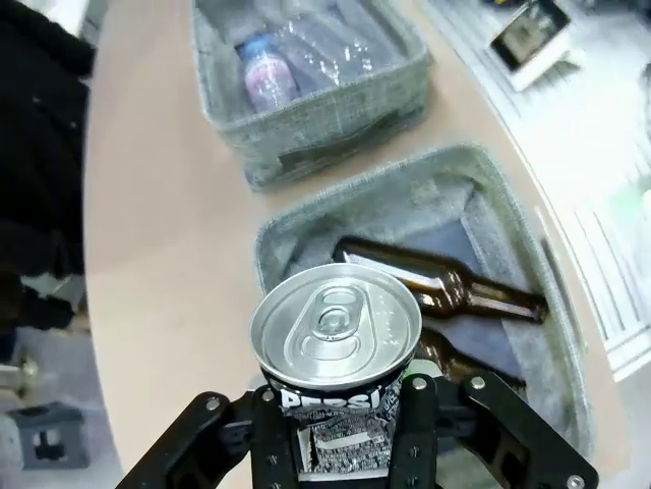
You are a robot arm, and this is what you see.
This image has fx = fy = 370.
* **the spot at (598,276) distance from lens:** 41 cm.
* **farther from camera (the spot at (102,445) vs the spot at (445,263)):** The spot at (102,445).
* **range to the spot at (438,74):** 39 cm.
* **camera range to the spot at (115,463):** 138 cm.
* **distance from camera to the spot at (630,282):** 38 cm.
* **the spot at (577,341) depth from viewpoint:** 22 cm.
